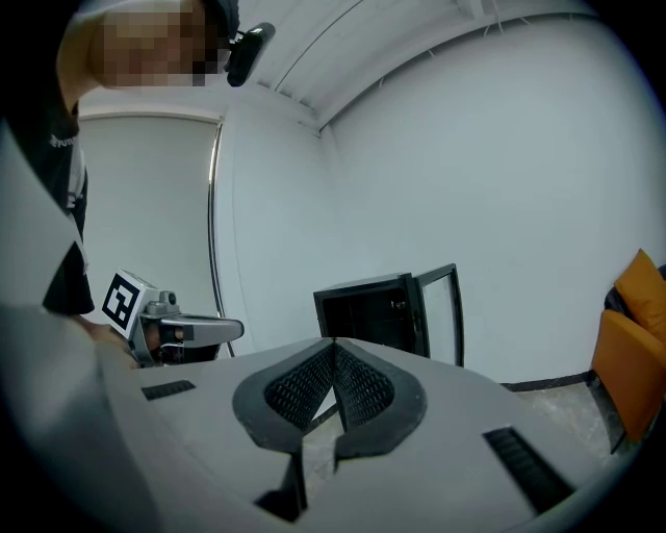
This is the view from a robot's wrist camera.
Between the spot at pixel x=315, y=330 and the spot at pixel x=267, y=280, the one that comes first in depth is the spot at pixel x=267, y=280.
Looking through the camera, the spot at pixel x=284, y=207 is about 1087 mm away.
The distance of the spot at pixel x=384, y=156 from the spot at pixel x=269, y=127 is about 1087 mm.
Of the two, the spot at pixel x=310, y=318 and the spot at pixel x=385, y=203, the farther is the spot at pixel x=385, y=203.
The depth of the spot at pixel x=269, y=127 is 1110 mm.
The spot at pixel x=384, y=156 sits 1155 mm from the camera.
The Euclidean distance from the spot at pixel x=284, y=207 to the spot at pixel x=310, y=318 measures 815 mm.
